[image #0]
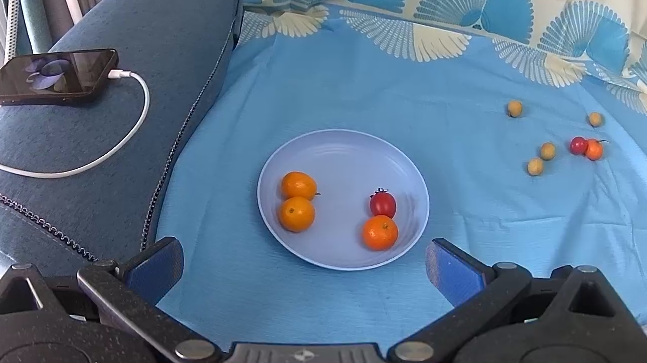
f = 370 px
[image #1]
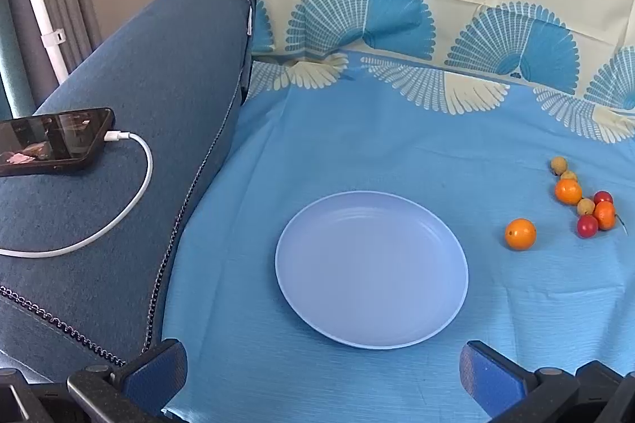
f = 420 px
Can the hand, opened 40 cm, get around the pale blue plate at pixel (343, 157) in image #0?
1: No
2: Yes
2: Yes
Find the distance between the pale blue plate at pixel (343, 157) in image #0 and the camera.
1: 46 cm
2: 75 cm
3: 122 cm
1: 46 cm
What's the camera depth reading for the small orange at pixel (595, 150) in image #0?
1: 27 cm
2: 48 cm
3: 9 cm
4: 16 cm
2: 48 cm
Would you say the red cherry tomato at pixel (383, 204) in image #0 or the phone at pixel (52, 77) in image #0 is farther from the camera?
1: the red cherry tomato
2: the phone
1: the red cherry tomato
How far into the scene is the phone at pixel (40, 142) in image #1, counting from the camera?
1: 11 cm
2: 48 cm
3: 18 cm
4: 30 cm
4: 30 cm
